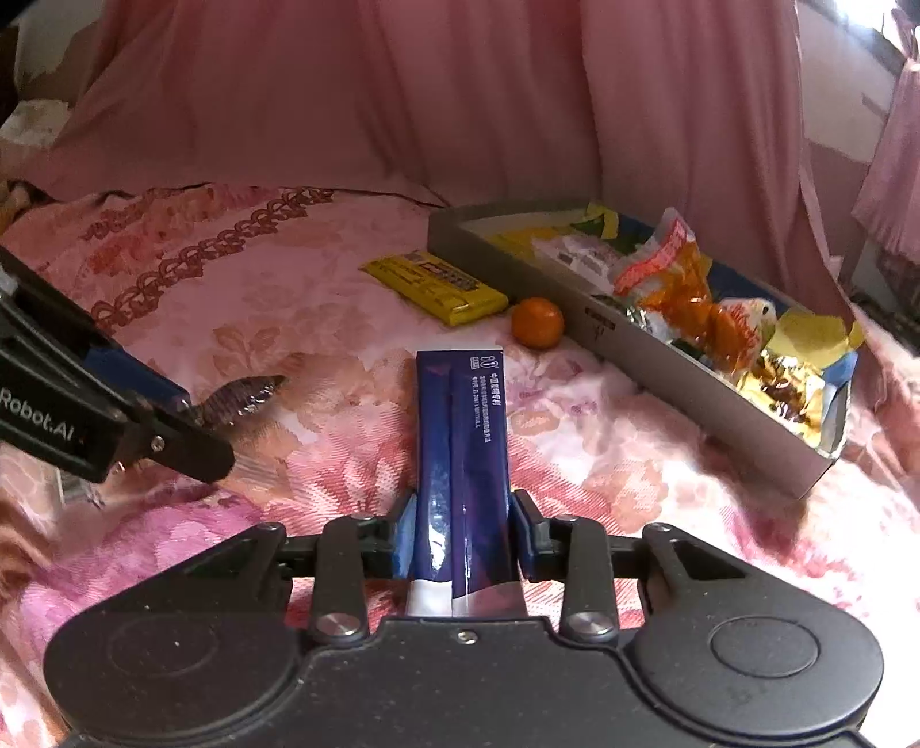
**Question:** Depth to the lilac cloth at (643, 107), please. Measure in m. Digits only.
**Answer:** 0.377

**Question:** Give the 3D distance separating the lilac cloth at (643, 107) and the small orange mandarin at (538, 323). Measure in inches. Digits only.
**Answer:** 13.6

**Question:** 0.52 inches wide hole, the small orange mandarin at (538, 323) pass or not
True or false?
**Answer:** false

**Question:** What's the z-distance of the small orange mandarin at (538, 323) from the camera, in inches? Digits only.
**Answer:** 10.2

